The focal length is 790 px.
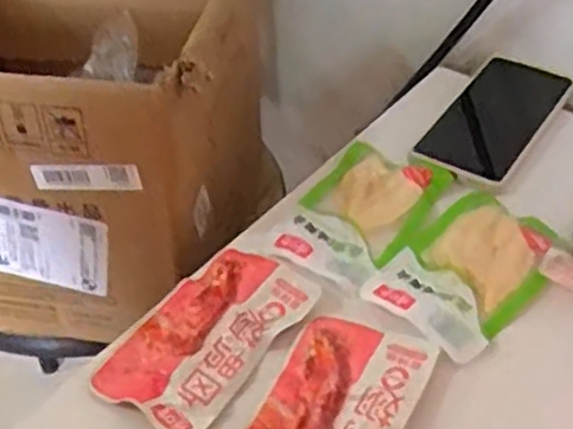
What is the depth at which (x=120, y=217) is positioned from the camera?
53.0 centimetres

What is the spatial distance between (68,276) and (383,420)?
265 mm

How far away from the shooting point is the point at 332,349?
458 millimetres

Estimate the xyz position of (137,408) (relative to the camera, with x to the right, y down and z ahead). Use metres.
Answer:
(-0.082, 0.106, 0.428)

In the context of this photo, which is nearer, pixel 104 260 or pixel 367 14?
pixel 104 260

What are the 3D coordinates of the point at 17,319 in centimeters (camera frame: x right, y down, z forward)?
(-21.1, 8.2, 61.1)

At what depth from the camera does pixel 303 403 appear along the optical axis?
0.42m

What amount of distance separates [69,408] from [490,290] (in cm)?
25.9

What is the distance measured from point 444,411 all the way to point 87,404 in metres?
0.19

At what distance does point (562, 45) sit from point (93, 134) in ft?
1.25

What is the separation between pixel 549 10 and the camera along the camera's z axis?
0.63 metres

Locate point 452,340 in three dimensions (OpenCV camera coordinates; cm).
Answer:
(9.6, 7.3, 46.2)

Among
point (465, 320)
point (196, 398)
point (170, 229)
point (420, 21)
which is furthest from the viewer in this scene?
point (420, 21)

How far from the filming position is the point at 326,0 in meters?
0.77

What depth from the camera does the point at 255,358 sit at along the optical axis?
0.46 meters

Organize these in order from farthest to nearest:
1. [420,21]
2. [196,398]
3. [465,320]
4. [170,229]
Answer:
1. [420,21]
2. [170,229]
3. [465,320]
4. [196,398]

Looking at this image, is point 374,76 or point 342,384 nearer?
point 342,384

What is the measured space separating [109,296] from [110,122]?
157 mm

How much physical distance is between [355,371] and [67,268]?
0.771 ft

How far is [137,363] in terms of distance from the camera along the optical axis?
0.45 meters

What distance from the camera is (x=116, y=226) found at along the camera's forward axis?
53.6cm

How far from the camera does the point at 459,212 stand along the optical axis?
54.3 cm

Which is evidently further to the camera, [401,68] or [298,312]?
[401,68]
